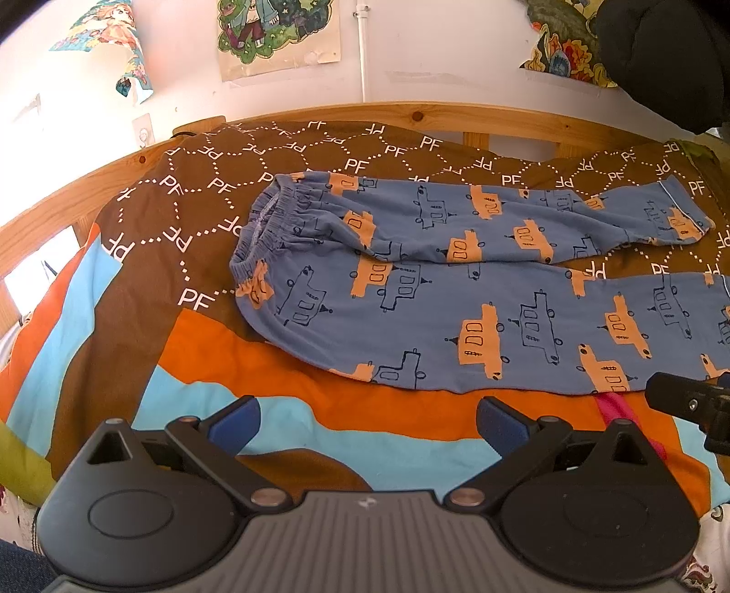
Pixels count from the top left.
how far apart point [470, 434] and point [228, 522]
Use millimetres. 207 millimetres
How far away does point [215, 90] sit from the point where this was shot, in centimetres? 55.2 centimetres
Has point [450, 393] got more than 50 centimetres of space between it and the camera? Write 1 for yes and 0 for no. 0
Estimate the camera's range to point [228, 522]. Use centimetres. 4.9 centimetres
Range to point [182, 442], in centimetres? 7.6 centimetres
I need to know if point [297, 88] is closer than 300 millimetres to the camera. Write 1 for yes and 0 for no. 0
